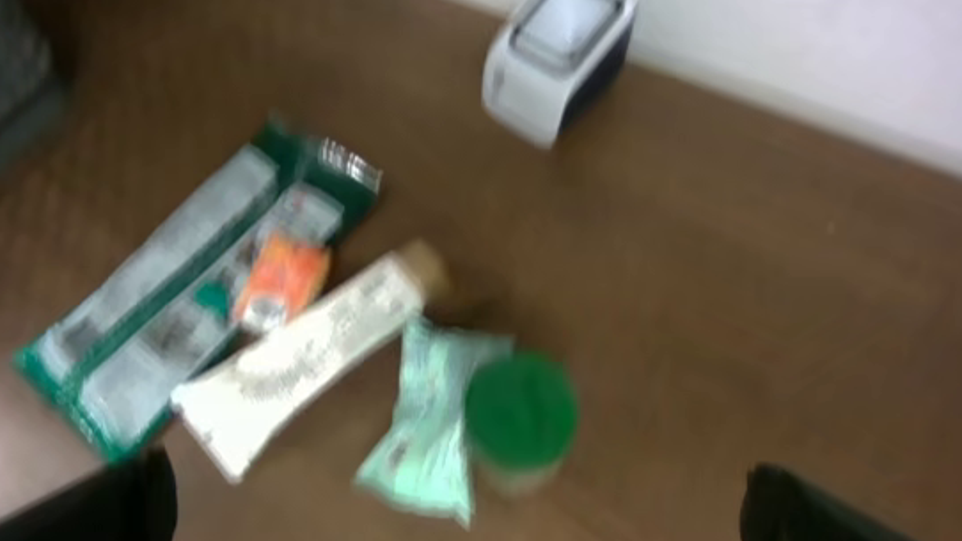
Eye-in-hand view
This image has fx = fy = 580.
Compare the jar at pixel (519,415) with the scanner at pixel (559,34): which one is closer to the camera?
jar

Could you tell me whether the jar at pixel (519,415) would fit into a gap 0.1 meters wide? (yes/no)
yes

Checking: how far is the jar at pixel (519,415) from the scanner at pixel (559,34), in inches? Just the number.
13.3

